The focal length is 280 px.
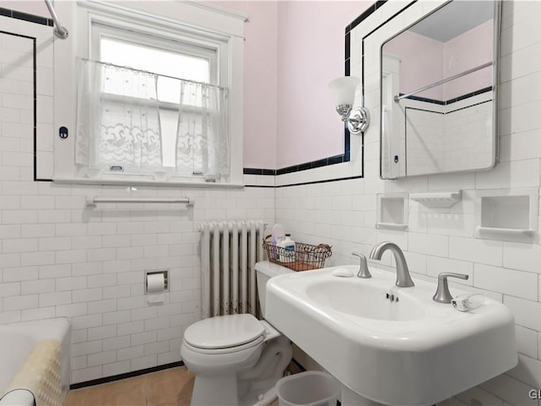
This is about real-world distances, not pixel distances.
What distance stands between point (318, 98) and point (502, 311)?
138 centimetres

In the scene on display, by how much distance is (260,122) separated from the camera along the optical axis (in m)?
2.14

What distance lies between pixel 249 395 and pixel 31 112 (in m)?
1.98

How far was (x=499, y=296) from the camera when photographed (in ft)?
2.93

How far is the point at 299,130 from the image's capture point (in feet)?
6.25

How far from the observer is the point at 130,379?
5.61 feet

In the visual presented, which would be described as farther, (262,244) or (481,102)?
(262,244)

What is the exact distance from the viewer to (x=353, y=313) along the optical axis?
42.4 inches

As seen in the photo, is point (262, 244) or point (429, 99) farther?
point (262, 244)

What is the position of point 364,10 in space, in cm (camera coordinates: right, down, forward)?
(46, -94, 139)

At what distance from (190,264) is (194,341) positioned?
629 millimetres

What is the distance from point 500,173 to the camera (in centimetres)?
89

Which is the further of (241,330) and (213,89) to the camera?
(213,89)

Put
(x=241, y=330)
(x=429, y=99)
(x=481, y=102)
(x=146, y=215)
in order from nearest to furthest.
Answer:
(x=481, y=102), (x=429, y=99), (x=241, y=330), (x=146, y=215)

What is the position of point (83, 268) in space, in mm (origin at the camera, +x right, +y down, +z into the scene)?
(-1110, 388, 1608)

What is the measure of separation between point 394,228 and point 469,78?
0.60m

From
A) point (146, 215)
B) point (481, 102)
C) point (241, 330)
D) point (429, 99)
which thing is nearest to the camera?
point (481, 102)

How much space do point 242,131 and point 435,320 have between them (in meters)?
1.68

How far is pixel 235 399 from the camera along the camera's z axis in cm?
141

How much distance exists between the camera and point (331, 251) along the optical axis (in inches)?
62.5

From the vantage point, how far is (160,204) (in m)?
1.78

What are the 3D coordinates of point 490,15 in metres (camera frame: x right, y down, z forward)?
(0.68, -0.58, 0.90)

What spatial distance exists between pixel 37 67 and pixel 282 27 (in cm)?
162
